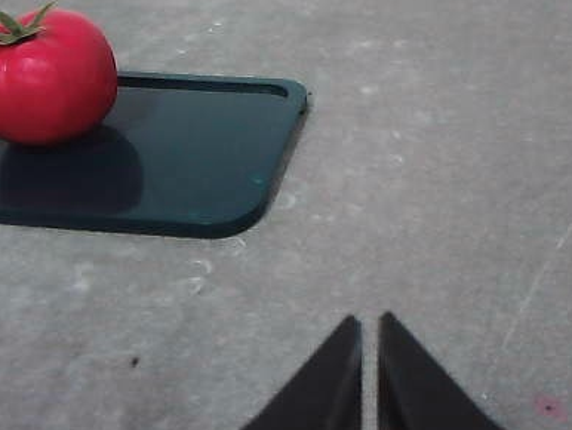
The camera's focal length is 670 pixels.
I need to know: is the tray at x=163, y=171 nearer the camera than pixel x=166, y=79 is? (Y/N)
Y.

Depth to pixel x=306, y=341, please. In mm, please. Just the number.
276

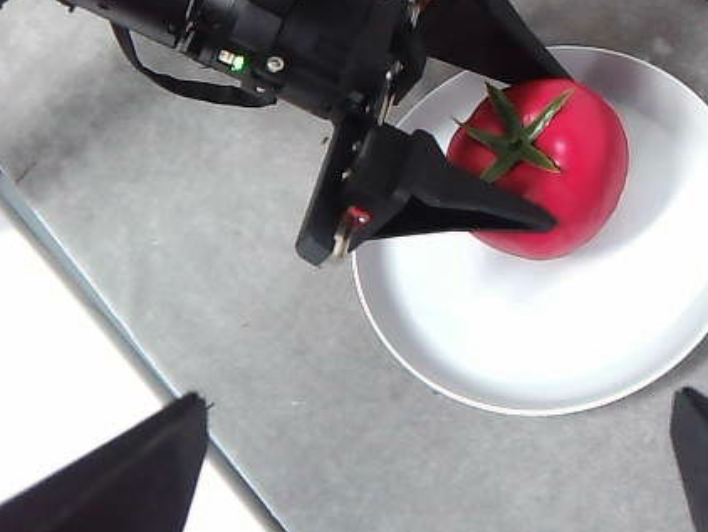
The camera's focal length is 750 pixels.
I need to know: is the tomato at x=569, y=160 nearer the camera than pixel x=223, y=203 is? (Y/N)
Y.

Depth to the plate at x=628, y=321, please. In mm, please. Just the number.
328

